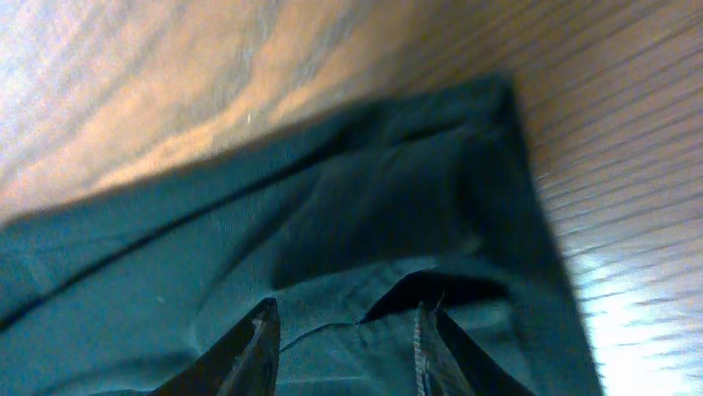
[INFO] depth to the point at <168, 303>: 7.2 inches
[INFO] the point at <360, 344> z distance from camera: 5.4 inches
[INFO] estimated depth of the point at <452, 332>: 3.0 inches
[INFO] the point at <519, 161> z-depth: 4.1 inches
[INFO] distance between the point at <452, 332> and the point at <142, 149>: 6.0 inches
[INFO] the point at <43, 134> z distance from camera: 7.3 inches
[INFO] farther from viewpoint the point at <142, 149> vs the point at <476, 371>: the point at <142, 149>
[INFO] range the point at <519, 161> to the point at <168, 303>: 6.9 inches
